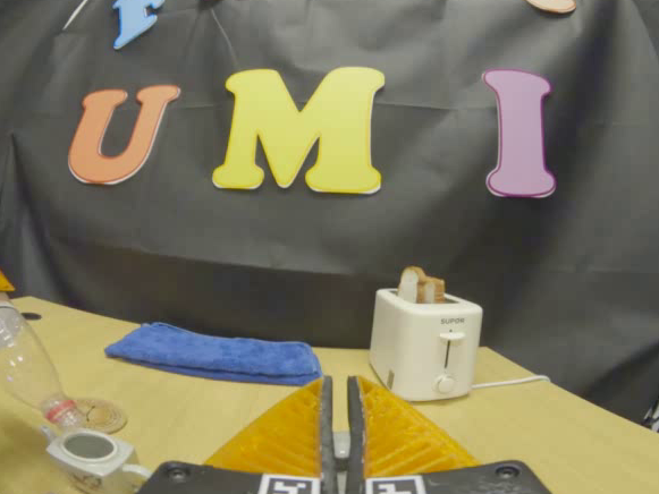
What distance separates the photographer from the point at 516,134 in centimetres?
60.7

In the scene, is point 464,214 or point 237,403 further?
point 464,214

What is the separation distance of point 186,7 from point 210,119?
0.491 m

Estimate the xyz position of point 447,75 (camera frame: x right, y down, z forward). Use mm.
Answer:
(246, -405, 656)

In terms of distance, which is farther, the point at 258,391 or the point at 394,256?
the point at 394,256

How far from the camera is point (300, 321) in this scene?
2.306 ft

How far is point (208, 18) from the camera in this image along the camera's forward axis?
0.763m

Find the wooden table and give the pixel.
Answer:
(577, 461)

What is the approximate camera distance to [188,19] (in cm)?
77.2

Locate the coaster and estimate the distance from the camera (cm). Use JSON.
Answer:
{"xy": [106, 414], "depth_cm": 33.2}

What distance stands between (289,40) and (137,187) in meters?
0.523

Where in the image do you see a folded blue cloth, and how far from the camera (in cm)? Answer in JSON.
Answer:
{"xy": [213, 352], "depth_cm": 58.0}

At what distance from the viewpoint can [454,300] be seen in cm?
52.7

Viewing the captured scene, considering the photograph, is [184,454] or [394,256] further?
[394,256]

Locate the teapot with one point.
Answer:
(95,461)

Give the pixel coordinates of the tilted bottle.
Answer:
[5, 339]

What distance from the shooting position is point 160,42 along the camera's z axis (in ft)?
2.548

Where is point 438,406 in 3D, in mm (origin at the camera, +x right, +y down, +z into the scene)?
(149, 257, 453)

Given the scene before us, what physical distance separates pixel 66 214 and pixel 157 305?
35.6 cm

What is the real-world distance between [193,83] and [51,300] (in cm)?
72.2

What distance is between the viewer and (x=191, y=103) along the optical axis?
73.8 centimetres

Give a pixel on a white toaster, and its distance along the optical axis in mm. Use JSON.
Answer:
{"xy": [427, 346], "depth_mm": 458}

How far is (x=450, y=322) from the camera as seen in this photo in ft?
1.484
